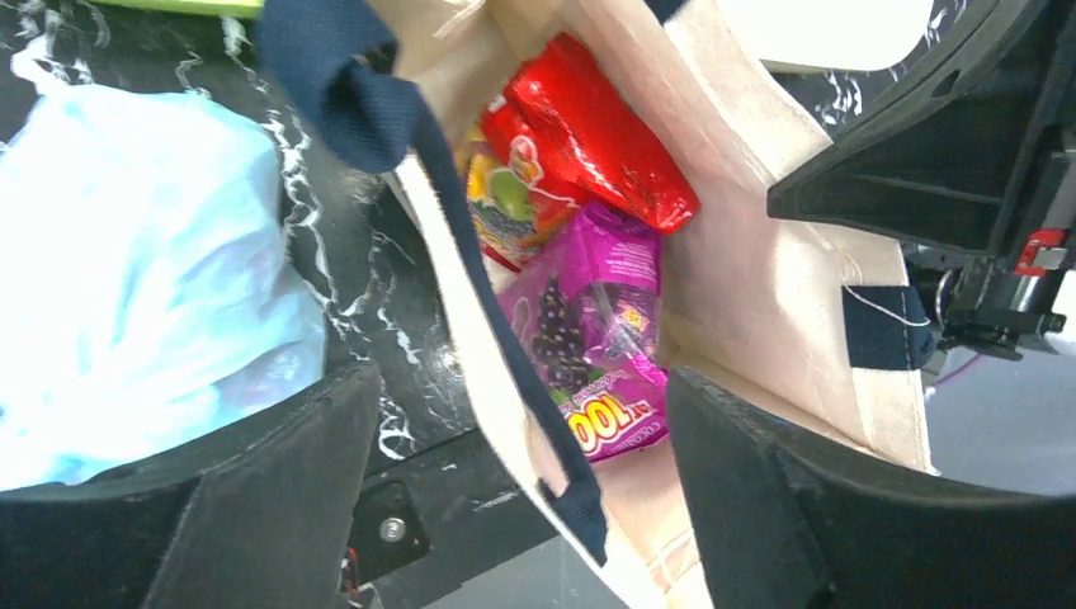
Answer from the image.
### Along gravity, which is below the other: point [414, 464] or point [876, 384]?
Point [414, 464].

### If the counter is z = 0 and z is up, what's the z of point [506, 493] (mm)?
~0 mm.

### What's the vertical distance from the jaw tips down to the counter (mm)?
~301 mm.

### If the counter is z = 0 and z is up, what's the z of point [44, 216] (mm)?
~166 mm.

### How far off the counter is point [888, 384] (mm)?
~250 mm.

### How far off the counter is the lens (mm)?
~445 mm.

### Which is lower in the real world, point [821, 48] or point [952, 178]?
Point [821, 48].

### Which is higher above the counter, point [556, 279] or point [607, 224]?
Point [607, 224].

